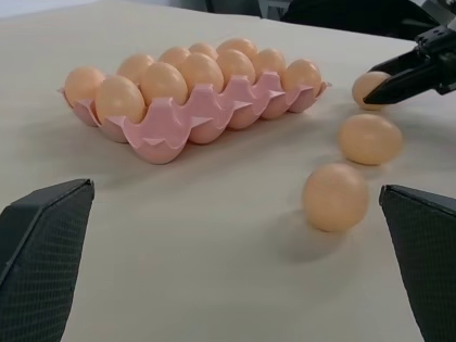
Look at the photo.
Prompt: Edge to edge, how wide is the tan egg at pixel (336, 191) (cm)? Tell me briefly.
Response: Something like 3.6 centimetres.

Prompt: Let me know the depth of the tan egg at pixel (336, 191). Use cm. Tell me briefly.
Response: Looks like 23.1 centimetres.

